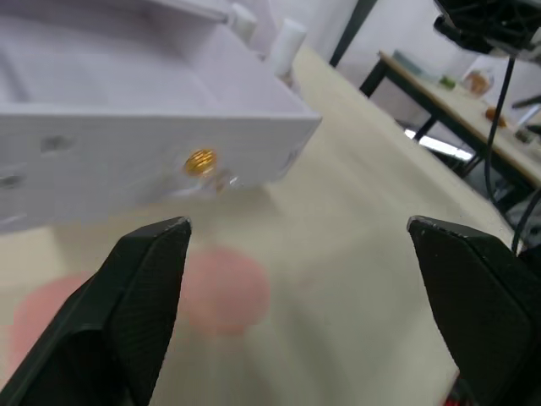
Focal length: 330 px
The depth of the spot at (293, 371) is 18.9 cm.
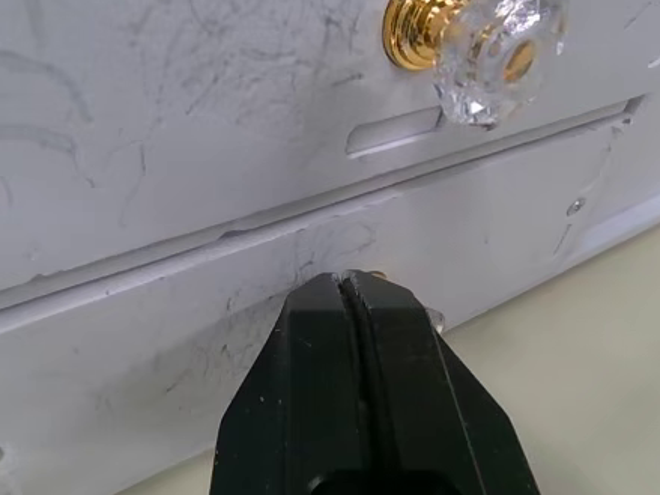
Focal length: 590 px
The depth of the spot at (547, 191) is 12.9 cm.
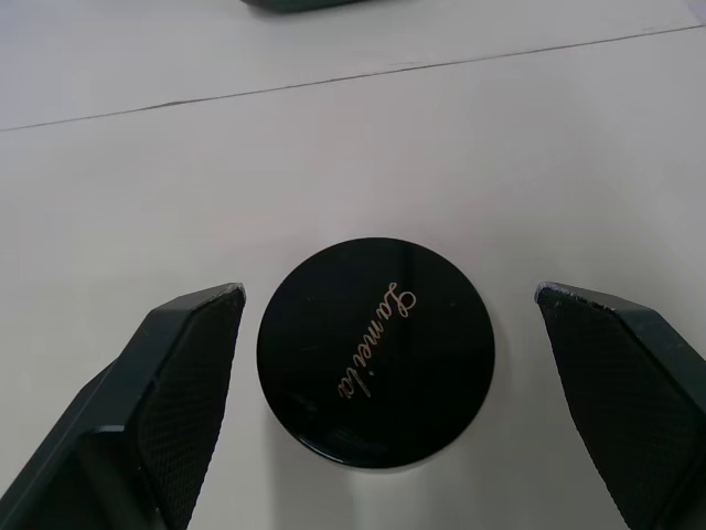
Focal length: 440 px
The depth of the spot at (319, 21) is 19.3 cm.
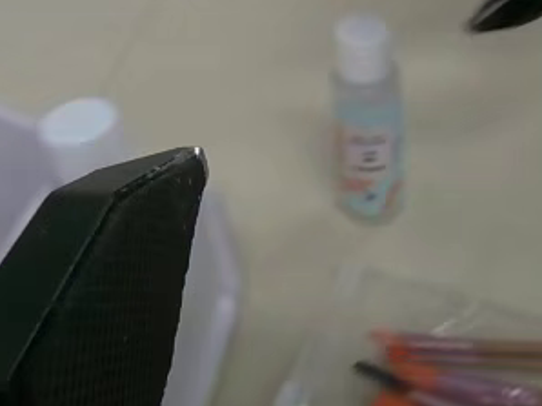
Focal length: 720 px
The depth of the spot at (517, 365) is 28.3 cm.
